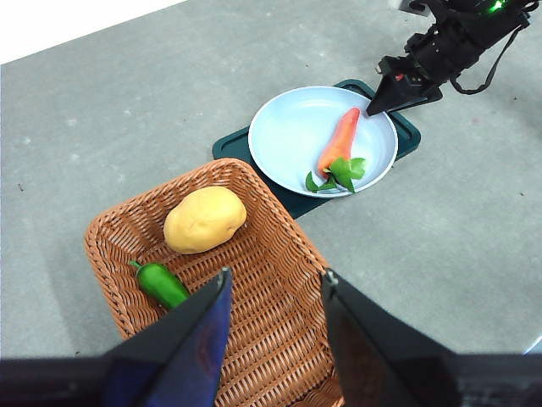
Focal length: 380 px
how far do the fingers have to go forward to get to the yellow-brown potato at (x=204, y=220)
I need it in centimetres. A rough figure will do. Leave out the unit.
27

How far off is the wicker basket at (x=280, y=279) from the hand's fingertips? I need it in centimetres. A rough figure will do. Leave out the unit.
32

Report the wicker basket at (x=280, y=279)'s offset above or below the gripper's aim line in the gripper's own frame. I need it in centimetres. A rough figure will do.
16 down

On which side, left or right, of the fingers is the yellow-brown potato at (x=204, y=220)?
left

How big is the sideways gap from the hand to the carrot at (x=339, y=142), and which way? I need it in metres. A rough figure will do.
0.08 to the right

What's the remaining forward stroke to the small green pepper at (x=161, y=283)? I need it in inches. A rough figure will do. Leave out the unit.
9

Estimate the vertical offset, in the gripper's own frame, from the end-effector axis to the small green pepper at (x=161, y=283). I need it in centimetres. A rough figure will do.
14 down

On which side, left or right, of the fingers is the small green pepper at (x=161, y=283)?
left

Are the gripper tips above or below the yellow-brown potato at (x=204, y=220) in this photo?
below

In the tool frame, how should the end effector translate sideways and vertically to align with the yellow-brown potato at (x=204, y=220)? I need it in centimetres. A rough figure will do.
8 to the left / 9 down

